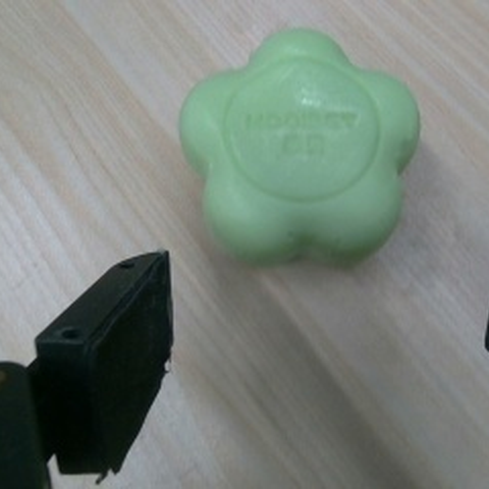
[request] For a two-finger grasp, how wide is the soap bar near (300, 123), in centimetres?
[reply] 6.0 centimetres
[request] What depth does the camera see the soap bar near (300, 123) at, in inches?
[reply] 4.3 inches
